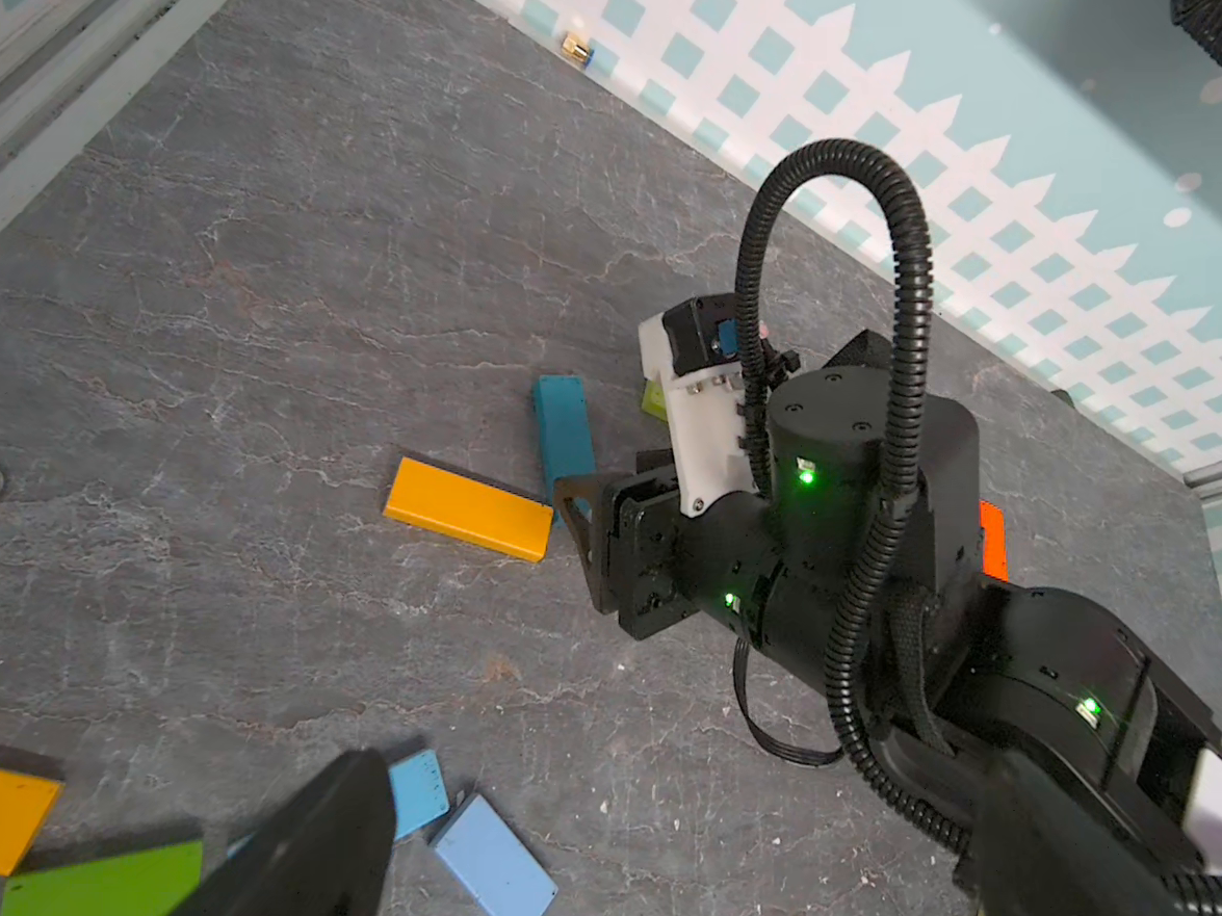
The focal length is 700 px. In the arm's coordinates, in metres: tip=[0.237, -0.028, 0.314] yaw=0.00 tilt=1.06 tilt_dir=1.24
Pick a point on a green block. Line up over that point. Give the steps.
Green block: at (89, 909)
Spot straight below the gripper: (349, 801)
Gap right in the image: about -0.087 m
Gap up in the image: about -0.034 m
Image right, in the arm's axes = (cos(yaw), sin(yaw)) = (cos(0.00), sin(0.00)) = (1.000, 0.000)
Image up, in the arm's axes = (-sin(yaw), cos(yaw)) = (0.000, 1.000)
Move = gap right * image right + gap up * image up = -0.087 * (1.000, 0.000) + (-0.034) * (0.000, 1.000) = (-0.087, -0.034) m
New position = tip + move = (0.237, -0.028) + (-0.087, -0.034) = (0.150, -0.062) m
Distance to move = sqrt((-0.087)^2 + (-0.034)^2) = 0.093 m
Already lined up (within 0.02 m)? 0.093 >= 0.02, so no
